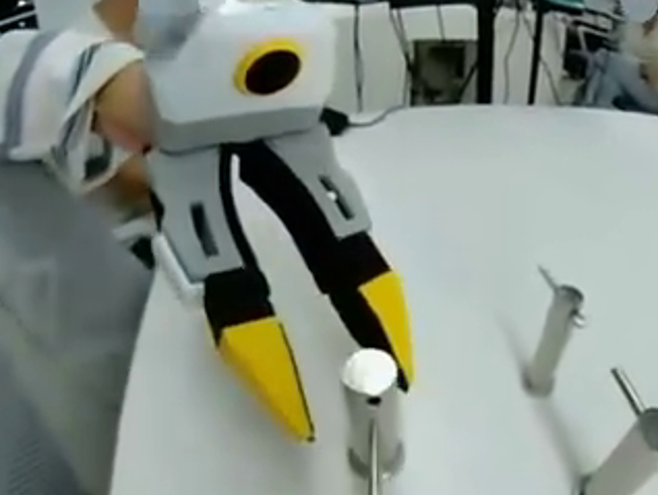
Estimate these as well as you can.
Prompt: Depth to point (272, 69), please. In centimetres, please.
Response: 15.5 centimetres

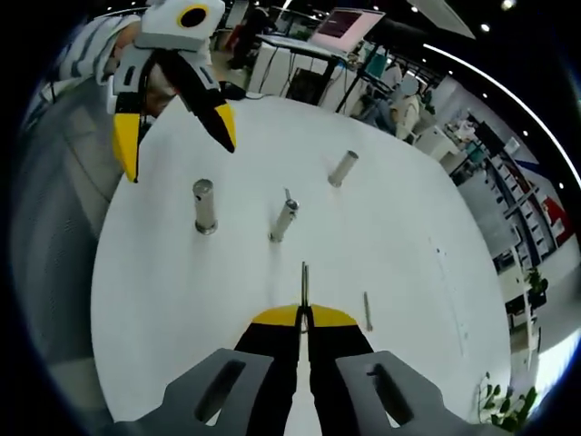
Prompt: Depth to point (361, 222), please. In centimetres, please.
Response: 29.4 centimetres

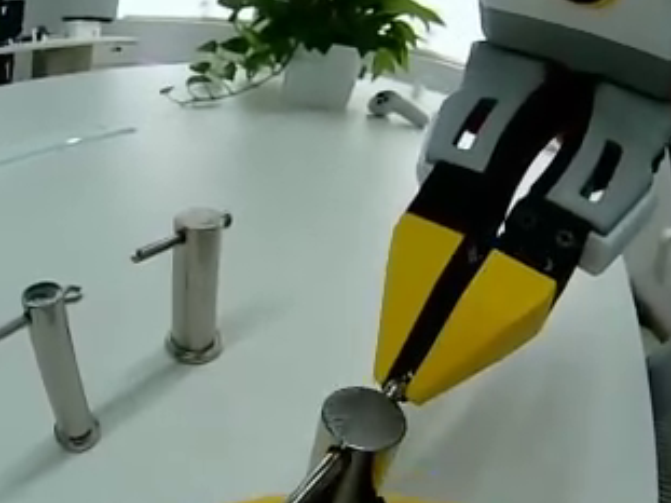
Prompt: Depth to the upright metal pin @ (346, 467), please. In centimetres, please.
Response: 9.0 centimetres

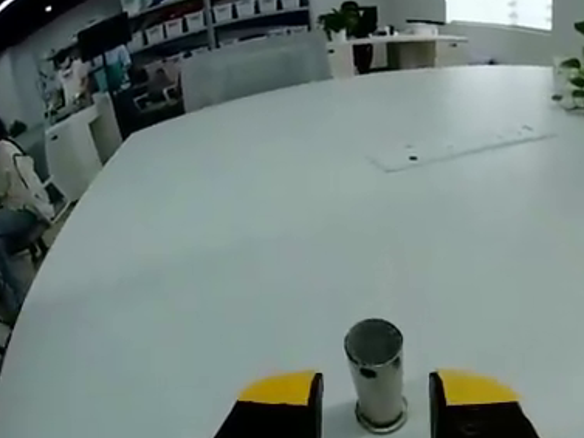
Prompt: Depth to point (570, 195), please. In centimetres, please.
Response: 23.1 centimetres

